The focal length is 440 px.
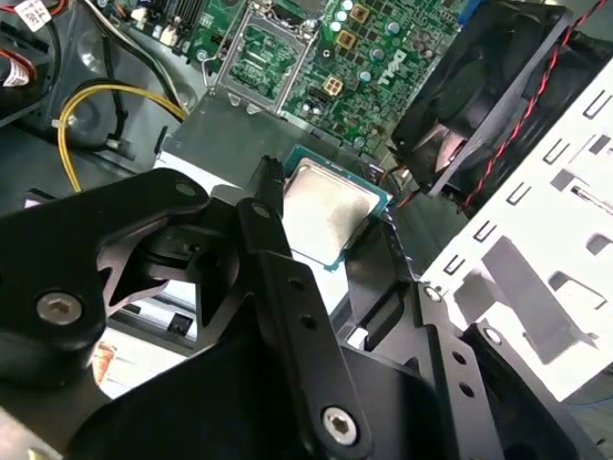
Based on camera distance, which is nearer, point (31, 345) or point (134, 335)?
point (31, 345)

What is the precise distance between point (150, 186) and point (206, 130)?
0.151 m

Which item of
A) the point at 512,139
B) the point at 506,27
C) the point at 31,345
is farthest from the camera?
the point at 506,27

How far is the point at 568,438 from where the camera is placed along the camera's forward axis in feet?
0.301

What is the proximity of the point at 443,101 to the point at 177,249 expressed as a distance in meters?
0.188

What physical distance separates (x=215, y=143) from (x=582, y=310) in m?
0.411

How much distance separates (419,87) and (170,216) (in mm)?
274

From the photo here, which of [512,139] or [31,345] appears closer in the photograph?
[31,345]

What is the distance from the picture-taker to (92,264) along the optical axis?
7.4 cm

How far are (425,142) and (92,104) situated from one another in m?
0.251

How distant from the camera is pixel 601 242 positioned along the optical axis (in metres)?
0.403

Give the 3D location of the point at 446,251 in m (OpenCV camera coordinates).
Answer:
(0.067, 0.010, 0.212)

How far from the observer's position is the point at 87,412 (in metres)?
0.063

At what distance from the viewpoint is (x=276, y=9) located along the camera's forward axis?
296 mm

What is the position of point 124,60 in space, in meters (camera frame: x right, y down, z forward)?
(-0.134, -0.125, 0.319)

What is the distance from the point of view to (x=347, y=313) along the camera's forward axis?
0.236 m

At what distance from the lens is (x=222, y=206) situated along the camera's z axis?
0.386ft

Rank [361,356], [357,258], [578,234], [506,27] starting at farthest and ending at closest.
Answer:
[578,234], [506,27], [357,258], [361,356]

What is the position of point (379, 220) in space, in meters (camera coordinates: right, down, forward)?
(0.025, -0.003, 0.155)

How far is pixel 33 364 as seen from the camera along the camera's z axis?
0.196ft

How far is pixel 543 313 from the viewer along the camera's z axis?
31.9cm

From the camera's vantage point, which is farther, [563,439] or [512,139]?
[512,139]

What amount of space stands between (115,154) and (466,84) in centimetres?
27.0
